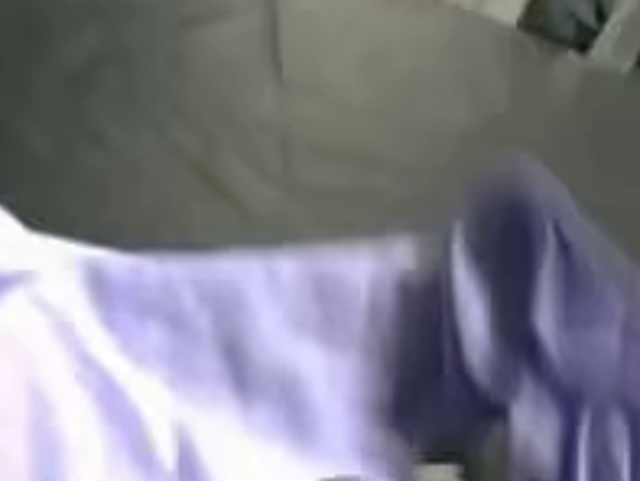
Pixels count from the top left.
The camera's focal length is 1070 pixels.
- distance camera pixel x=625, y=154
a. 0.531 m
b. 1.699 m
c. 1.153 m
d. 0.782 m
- a. 0.531 m
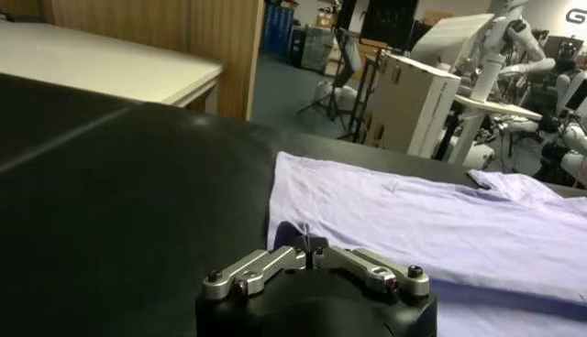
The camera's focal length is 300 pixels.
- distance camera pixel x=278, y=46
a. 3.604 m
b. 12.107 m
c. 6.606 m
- c. 6.606 m
